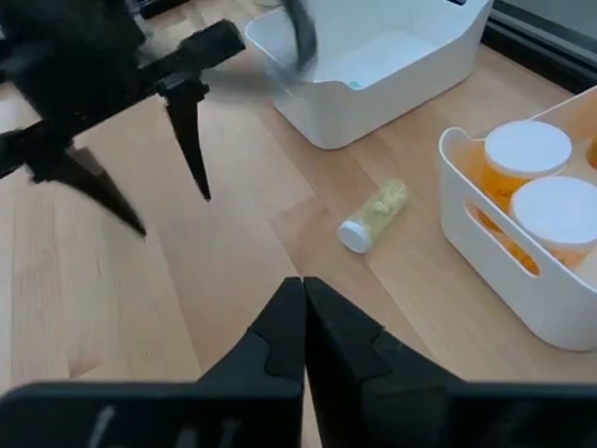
Operator: Is the spot at pixel (x=352, y=111) nearer the camera than the spot at pixel (x=254, y=316), or is it the reverse?
Robot: spot at pixel (x=254, y=316)
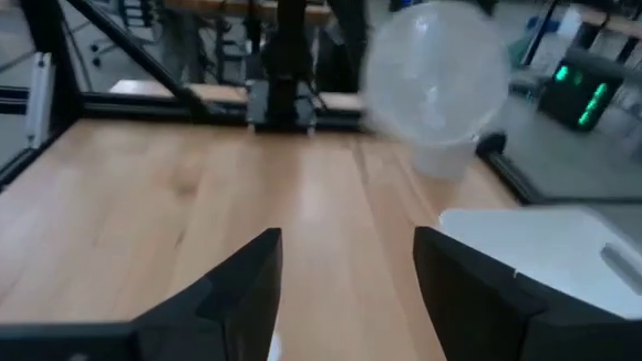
Operator: Is the spot at pixel (x=338, y=333) nearer the camera than the spot at pixel (x=476, y=171), or is it the reverse?
Robot: spot at pixel (x=338, y=333)
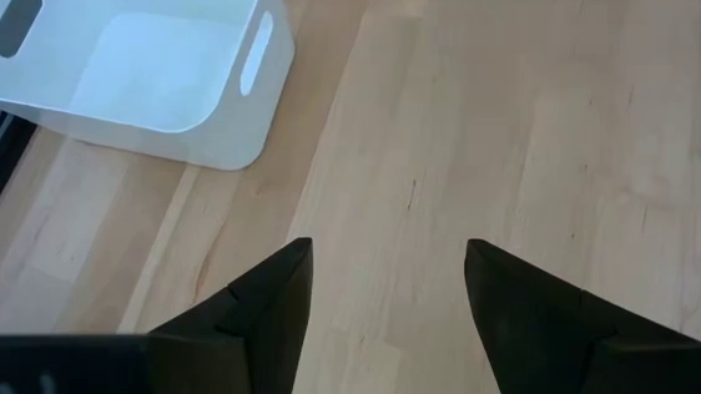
Operator: Is the spot at pixel (x=329, y=107) nearer the camera than the spot at pixel (x=197, y=134), or is it the reverse?
Robot: spot at pixel (x=197, y=134)
